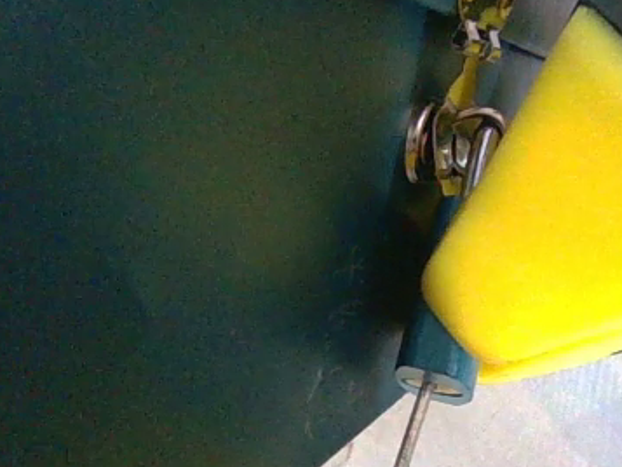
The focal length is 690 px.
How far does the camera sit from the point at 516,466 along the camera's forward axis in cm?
27.8

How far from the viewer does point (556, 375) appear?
0.367 meters

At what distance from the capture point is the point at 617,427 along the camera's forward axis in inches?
14.93

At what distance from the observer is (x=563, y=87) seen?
2.94 inches

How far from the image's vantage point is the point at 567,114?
0.074 m

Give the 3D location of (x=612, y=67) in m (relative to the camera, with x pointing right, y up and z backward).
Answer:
(0.032, 0.018, -0.073)

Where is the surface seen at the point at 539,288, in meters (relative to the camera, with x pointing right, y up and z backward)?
(0.026, -0.006, -0.076)

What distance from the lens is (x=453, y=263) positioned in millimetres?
81

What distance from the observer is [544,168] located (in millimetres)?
76

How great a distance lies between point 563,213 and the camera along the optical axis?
74 millimetres

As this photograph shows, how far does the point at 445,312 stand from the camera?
8.3 centimetres

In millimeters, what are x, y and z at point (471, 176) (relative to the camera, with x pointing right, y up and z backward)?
(22, 8, -94)
